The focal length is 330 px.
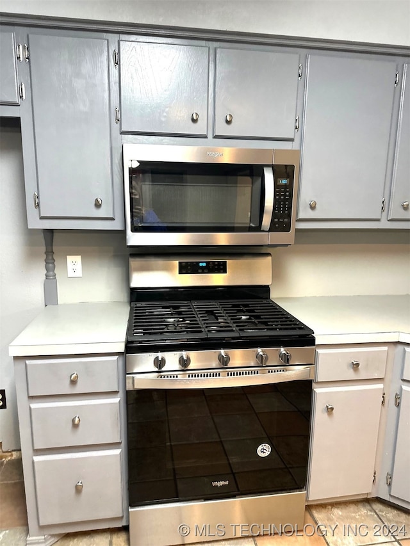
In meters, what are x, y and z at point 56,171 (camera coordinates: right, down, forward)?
(-0.65, -0.44, 1.46)

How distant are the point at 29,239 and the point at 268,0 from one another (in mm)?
1599

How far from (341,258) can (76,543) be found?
199cm

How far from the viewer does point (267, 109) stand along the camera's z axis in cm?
154

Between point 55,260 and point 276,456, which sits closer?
point 276,456

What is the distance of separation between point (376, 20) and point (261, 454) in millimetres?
1999

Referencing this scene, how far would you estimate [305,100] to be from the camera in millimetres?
1563

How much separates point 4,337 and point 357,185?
2039 mm

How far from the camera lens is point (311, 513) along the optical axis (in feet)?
5.37

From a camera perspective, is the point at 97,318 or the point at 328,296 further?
the point at 328,296

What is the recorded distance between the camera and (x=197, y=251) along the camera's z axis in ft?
5.98

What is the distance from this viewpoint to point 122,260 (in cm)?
185

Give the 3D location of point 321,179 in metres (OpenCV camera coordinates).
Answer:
(0.57, -0.46, 1.64)

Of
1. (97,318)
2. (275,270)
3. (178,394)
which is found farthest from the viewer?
(275,270)

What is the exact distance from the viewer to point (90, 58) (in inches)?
55.0

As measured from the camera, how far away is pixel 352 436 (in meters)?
1.53

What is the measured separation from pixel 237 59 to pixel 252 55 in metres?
0.07

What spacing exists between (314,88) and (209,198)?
71 centimetres

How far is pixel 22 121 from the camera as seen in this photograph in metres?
1.41

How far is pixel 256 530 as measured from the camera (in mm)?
1497

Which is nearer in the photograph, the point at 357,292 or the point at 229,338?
the point at 229,338

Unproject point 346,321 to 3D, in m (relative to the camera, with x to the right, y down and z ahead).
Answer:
(0.67, 0.23, 1.58)

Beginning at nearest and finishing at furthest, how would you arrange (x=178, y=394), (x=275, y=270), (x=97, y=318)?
1. (x=178, y=394)
2. (x=97, y=318)
3. (x=275, y=270)
